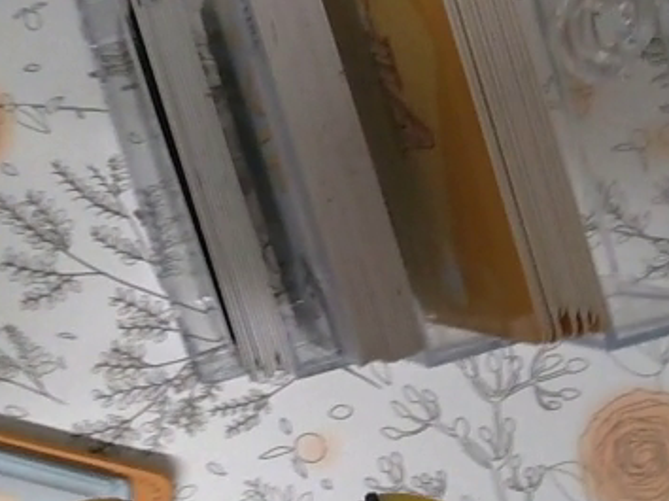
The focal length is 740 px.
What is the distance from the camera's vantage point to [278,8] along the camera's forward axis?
13.3 centimetres

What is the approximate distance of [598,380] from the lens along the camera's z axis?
8.76 inches

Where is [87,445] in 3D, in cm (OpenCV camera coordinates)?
(-7.2, 5.7, 20.9)

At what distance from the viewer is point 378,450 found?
0.218 meters

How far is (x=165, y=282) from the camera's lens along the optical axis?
209mm

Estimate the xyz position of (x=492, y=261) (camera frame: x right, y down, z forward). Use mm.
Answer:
(25, 2, 123)

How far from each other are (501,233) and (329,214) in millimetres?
32

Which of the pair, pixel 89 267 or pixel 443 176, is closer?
pixel 443 176

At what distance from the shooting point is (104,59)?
0.204 m

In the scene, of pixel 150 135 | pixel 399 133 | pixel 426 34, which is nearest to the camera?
pixel 426 34

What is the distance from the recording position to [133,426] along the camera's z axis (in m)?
0.210

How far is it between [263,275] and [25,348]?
3.67 inches

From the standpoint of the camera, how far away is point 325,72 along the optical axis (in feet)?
0.439

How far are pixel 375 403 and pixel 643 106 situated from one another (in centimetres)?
11.3

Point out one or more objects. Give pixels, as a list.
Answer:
- clear plastic box [615, 42]

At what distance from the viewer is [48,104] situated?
0.668 ft

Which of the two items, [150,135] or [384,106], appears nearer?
[384,106]

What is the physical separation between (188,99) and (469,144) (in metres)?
0.064
